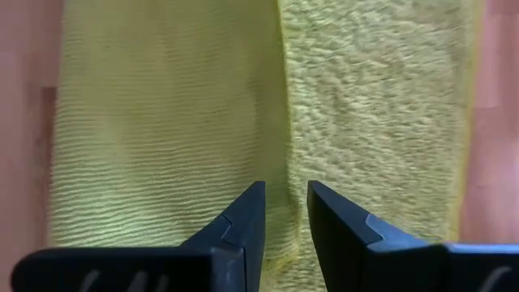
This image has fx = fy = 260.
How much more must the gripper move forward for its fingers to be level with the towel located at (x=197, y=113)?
2.3 centimeters

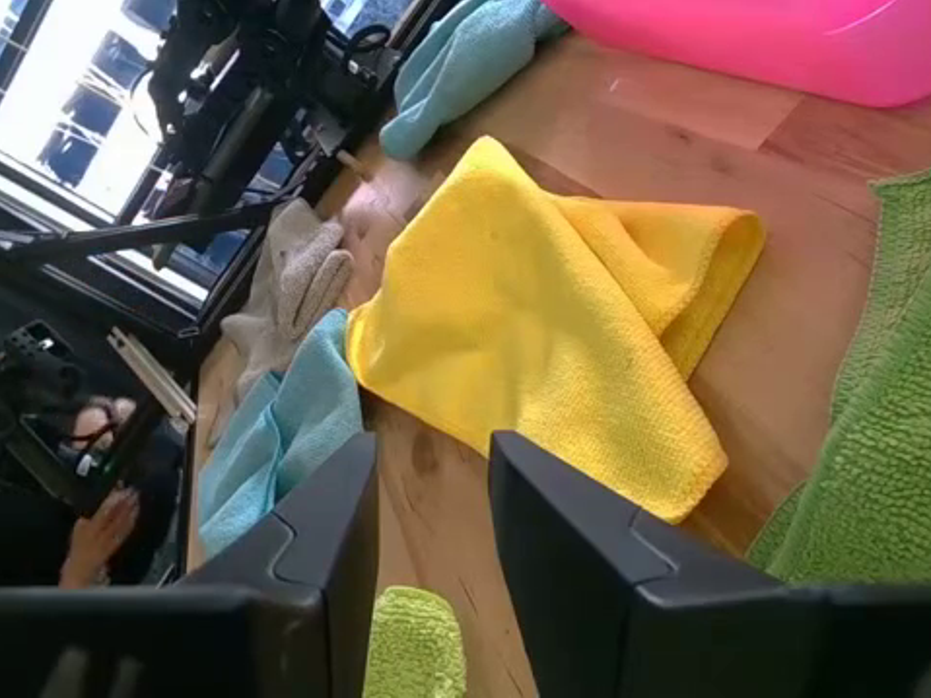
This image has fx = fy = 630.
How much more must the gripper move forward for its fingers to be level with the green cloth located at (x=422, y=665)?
9.0 centimeters

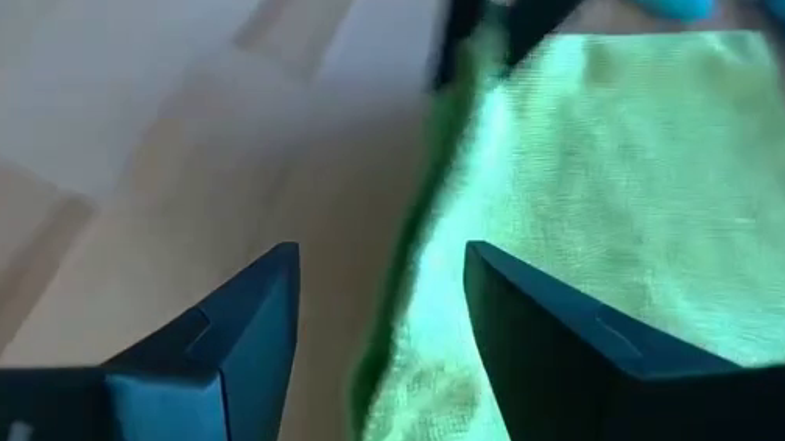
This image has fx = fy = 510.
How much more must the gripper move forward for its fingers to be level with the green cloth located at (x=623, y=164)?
10.0 centimeters

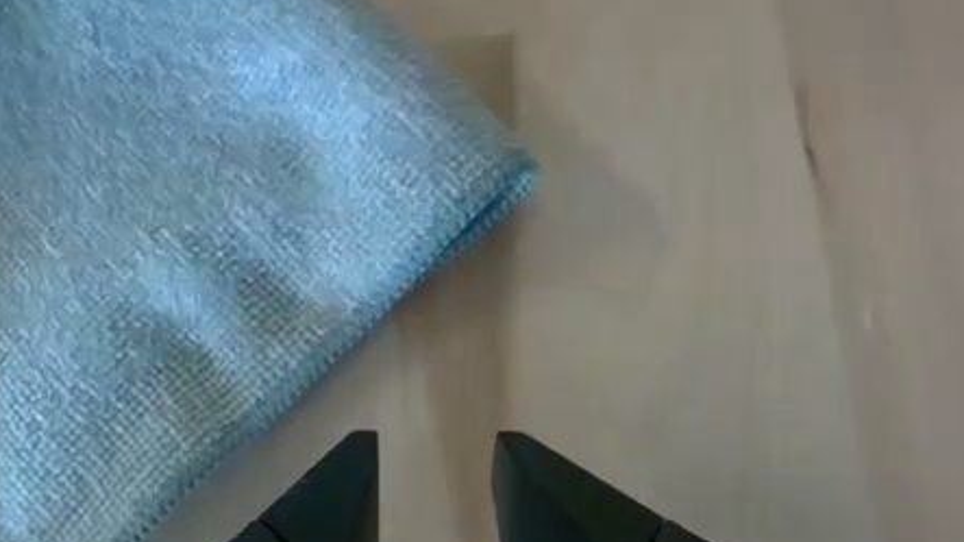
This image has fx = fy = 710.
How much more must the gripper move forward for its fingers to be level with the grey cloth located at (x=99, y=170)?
6.2 centimeters

